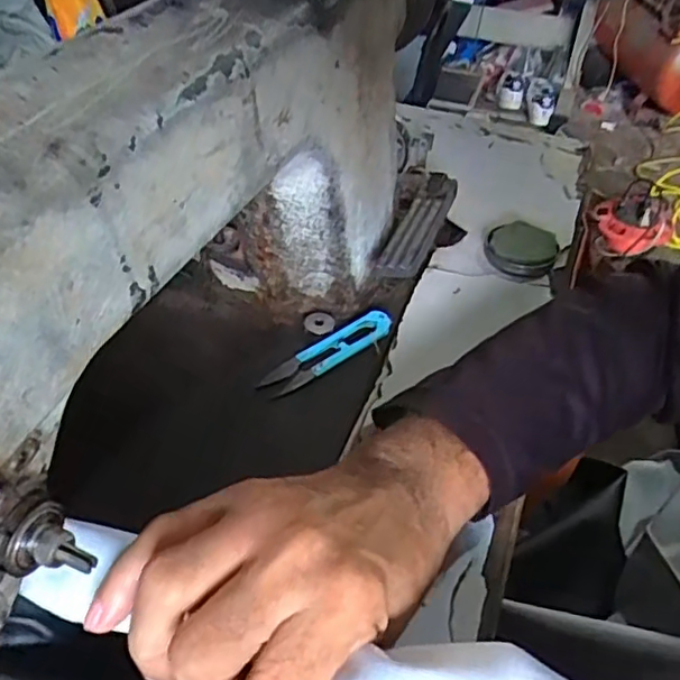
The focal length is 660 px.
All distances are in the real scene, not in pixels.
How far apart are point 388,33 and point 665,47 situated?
216.7 cm

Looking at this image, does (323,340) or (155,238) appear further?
(323,340)

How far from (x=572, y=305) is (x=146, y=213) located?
0.26m

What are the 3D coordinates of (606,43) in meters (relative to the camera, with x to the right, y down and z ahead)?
(0.941, -1.048, 2.334)

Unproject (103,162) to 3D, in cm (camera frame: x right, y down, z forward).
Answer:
(-7.0, -5.3, 19.7)

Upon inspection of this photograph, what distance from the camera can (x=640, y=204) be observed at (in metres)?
1.73

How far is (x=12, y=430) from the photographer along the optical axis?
19.1 centimetres

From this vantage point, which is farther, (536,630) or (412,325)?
(536,630)

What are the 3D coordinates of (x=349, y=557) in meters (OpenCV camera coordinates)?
(0.003, 0.077, 0.234)

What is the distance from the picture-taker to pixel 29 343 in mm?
188

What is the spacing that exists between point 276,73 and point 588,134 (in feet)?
7.54

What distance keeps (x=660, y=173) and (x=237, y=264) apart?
1859 mm

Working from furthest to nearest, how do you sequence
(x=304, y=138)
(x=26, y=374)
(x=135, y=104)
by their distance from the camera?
(x=304, y=138) > (x=135, y=104) > (x=26, y=374)

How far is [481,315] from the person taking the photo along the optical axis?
459mm

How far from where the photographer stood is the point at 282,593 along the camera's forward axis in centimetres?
22.6

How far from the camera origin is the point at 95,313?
0.692 feet

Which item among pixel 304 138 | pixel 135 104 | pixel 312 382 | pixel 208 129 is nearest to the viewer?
pixel 135 104

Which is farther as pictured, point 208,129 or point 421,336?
point 421,336

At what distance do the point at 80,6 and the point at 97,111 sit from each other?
43.9 cm

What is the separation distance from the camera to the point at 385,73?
404mm

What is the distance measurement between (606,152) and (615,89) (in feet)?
1.29

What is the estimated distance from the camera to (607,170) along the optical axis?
76.75 inches

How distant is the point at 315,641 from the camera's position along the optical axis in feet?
0.73
